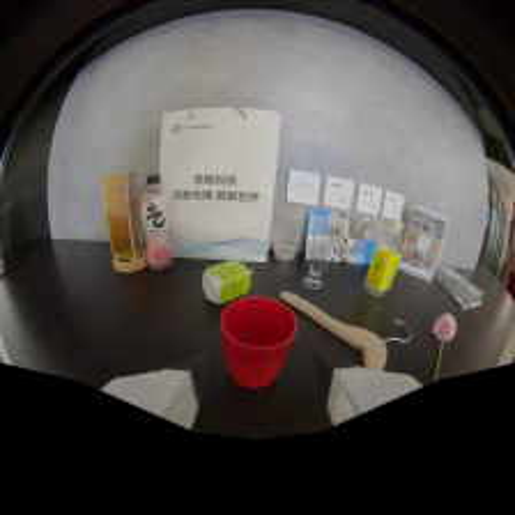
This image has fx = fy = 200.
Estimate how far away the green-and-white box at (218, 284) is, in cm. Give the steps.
Real size ≈ 8.4 cm
Edges: (202, 289), (249, 275)
Apparent size = √((249 - 202)² + (289 - 275)²) = 49 px
Depth = focal length × real size / apparent size = 200 × 8.4 / 49 = 34.3 cm
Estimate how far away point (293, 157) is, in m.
0.46
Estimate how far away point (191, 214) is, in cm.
42.9
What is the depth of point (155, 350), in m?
0.23
